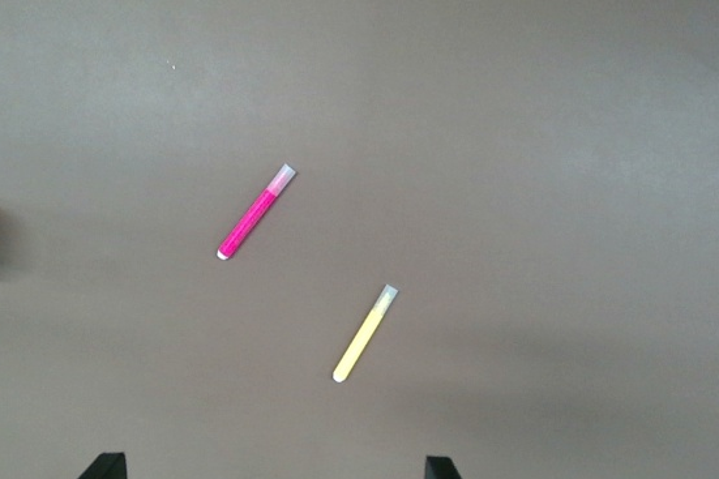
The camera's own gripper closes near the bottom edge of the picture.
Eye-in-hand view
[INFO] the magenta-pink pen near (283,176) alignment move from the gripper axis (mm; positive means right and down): -21, -133
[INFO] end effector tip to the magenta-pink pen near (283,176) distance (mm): 449
